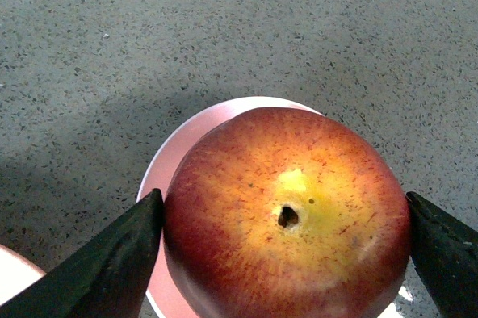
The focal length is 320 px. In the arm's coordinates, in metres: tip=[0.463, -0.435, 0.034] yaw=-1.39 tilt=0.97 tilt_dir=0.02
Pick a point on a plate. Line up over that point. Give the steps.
Plate: pixel (14, 274)
Going straight down, the gripper lands at: (278, 201)
Offset right in the image ~ -0.088 m
Offset up in the image ~ -0.022 m
Image right, in the arm's axes = (cos(yaw), sin(yaw)) = (cos(-1.39), sin(-1.39)) = (0.180, -0.984)
Image up, in the arm's axes = (-sin(yaw), cos(yaw)) = (0.984, 0.180)
Move = offset right * image right + offset up * image up = -0.088 * (0.180, -0.984) + (-0.022) * (0.984, 0.180) = (-0.037, 0.083) m
Target = tip + move = (0.463, -0.435) + (-0.037, 0.083) = (0.426, -0.352) m
Distance to move = sqrt((-0.037)**2 + 0.083**2) = 0.091 m
Lined up before the move (within 0.02 m)? 0.091 >= 0.02, so no
